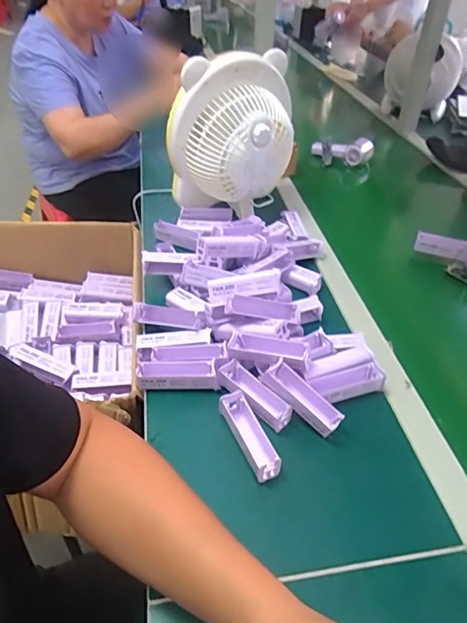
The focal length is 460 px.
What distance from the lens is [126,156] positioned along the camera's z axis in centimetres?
146.0

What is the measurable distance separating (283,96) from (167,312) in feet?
1.503

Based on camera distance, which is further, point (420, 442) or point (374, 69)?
point (374, 69)

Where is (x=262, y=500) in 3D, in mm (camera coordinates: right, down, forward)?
(30, 196, 472)

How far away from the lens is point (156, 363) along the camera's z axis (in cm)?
57.4

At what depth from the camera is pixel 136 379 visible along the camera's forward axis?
570mm

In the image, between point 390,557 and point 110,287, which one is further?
point 110,287

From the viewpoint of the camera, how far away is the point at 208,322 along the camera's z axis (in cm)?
62.5

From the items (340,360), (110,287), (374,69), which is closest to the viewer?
(340,360)

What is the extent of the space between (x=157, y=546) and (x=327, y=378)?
0.943 feet

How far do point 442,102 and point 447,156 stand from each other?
0.363 metres

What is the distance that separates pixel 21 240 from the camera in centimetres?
89.7

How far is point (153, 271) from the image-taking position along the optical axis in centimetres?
70.9

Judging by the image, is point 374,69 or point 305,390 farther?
point 374,69

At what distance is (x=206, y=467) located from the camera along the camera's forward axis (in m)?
0.507

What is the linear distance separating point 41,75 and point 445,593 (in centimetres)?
132.2

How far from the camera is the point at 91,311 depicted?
32.04 inches

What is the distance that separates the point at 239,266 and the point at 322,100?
2252 millimetres

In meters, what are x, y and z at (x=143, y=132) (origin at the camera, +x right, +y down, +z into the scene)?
(-0.276, -0.549, 1.397)

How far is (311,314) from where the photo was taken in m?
0.678

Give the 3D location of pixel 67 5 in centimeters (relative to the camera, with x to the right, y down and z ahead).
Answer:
(-42.5, -78.5, 116.9)

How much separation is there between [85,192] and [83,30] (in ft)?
1.480

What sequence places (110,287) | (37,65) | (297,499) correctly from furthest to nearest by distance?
(37,65) > (110,287) > (297,499)
